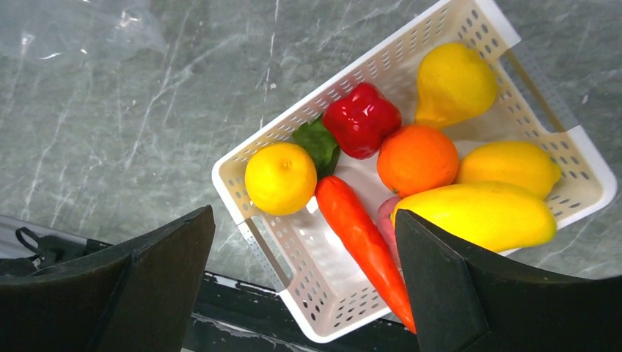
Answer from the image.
The lemon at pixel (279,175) remains still. In the picture, must the white perforated basket at pixel (333,302) travel down or up to get to it?
up
Is the lemon positioned on the left of my jaws? (Y/N)
Y
If the white perforated basket at pixel (333,302) moves to the left, does it get farther from the gripper? (Y/N)
N
Would moving right or moving left take the gripper toward the red pepper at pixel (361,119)?
right
In the wrist camera image, which vertical direction is the red pepper from the white perforated basket at pixel (333,302)? Reply with down or up.
up
